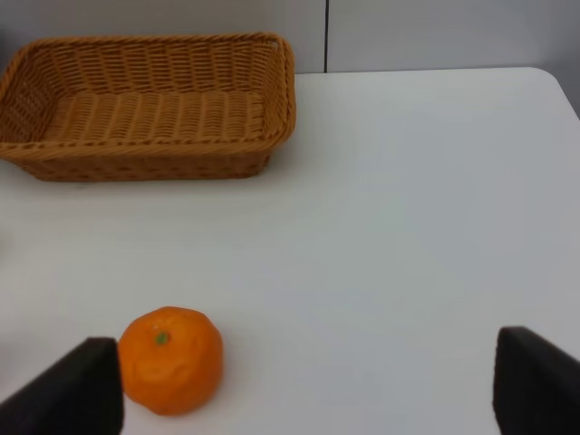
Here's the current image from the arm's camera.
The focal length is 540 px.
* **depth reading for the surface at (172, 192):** 0.54 m
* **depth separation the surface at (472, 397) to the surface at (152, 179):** 0.16 m
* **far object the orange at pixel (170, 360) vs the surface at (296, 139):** the surface at (296, 139)
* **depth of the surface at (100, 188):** 0.55 m
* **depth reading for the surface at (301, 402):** 0.39 m
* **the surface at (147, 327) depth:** 0.37 m
